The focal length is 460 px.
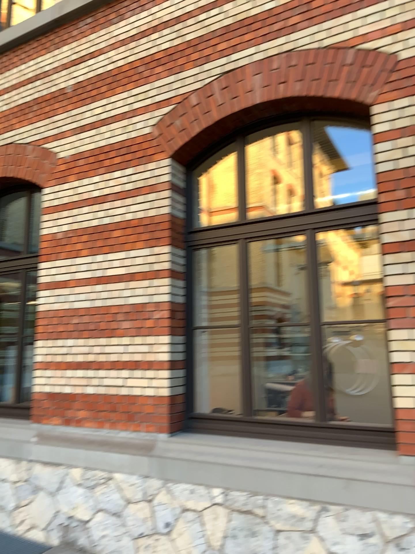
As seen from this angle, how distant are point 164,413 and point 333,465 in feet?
4.58

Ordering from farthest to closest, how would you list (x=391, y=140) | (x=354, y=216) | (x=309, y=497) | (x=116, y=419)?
(x=116, y=419) → (x=354, y=216) → (x=391, y=140) → (x=309, y=497)

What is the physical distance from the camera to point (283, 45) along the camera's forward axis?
3666 millimetres

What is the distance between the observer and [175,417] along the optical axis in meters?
3.72

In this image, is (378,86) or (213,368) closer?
(378,86)

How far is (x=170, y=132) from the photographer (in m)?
4.11

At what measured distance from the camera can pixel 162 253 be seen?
13.0ft

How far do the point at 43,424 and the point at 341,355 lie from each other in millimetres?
2833

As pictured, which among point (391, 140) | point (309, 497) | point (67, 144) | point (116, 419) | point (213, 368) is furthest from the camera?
point (67, 144)

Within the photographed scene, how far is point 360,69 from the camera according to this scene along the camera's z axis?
10.8 feet

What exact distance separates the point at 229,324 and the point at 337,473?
1.73 meters

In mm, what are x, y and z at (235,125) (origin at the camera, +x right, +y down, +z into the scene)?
(250, -1253, 3949)

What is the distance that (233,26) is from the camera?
3.93m

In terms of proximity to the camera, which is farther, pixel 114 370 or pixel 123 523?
pixel 114 370

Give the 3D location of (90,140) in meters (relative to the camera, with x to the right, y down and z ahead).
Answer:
(-1.16, -1.30, 4.58)

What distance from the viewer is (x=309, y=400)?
395cm

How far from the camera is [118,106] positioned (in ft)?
14.7

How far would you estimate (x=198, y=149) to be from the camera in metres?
4.13

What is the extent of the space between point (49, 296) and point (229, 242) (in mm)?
1899

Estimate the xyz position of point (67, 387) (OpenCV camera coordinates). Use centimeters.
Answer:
(-130, 108, 426)

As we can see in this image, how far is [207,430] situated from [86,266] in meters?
1.89

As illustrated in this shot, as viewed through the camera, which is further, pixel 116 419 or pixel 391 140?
pixel 116 419

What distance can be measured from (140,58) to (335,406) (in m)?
3.69
